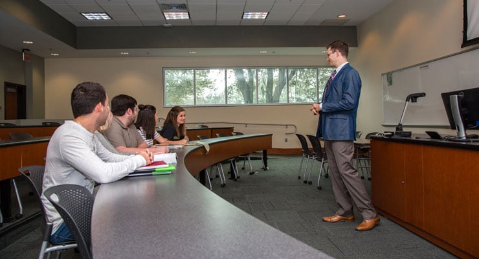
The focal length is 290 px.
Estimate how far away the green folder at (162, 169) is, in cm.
146.1
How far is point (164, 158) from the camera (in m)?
1.844
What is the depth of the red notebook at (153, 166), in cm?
148.3
